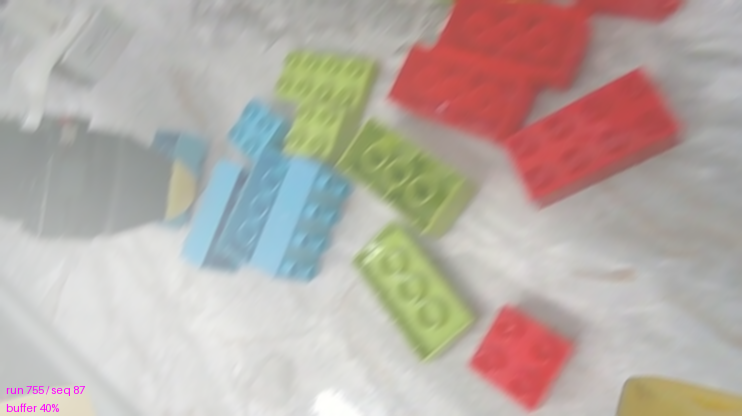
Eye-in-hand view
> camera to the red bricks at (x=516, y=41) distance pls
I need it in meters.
around 0.250 m
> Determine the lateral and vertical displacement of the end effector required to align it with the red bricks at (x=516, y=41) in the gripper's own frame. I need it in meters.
0.076 m to the right, 0.032 m up
